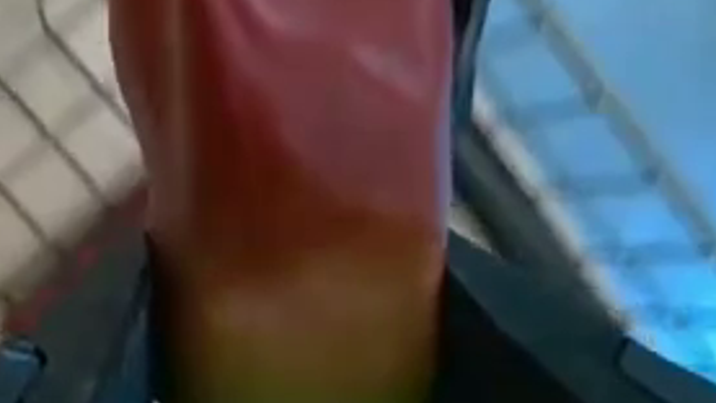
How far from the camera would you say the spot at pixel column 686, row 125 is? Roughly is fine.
429 millimeters.
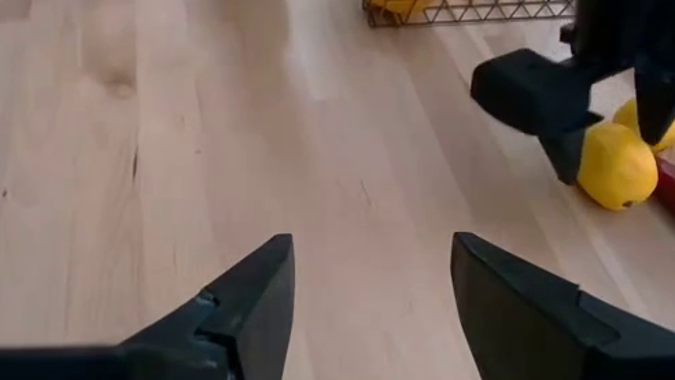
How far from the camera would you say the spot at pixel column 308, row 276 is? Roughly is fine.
297 millimeters.
